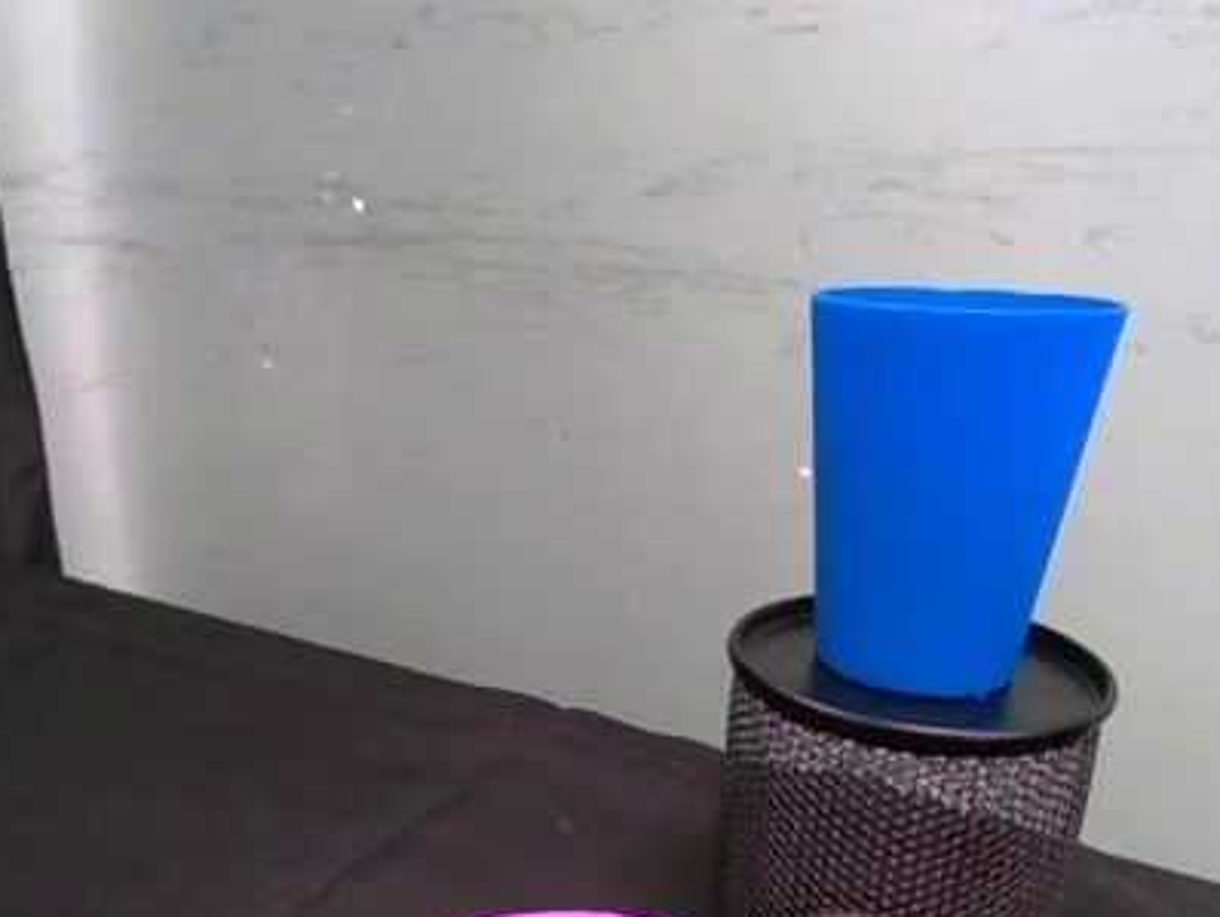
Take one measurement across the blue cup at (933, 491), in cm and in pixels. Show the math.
Actual size ≈ 4.9 cm
Edge pixels: (816, 487), (1064, 496)
Size in the image = √((1064 - 816)² + (496 - 487)²) = 248 px
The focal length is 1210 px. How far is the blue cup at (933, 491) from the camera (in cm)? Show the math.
Distance from the camera = focal length × actual size / size in the image = 1210 × 4.9 / 248 = 23.9 cm
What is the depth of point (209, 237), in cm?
86.6
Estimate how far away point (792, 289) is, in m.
0.665
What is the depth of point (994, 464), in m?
0.233
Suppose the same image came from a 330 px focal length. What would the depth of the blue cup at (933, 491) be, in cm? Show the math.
Distance from the camera = focal length × actual size / size in the image = 330 × 4.9 / 248 = 6.5 cm
